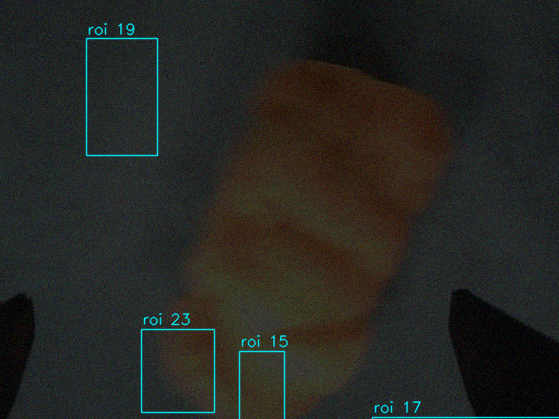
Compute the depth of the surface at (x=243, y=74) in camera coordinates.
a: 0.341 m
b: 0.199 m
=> b
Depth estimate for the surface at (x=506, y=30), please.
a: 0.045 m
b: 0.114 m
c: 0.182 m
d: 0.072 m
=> c
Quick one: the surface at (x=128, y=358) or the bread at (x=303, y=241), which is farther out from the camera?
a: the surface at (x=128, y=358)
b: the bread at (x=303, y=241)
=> a
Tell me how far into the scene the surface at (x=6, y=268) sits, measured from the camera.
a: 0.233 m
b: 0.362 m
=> a
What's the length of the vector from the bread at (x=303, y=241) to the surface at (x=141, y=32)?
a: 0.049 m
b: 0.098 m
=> b
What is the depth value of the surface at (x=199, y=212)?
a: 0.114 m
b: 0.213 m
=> b
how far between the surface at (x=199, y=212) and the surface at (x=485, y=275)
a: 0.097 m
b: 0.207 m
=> a
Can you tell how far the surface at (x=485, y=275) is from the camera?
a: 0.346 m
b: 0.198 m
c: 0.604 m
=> b
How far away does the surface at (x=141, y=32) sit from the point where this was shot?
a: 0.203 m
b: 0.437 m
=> a
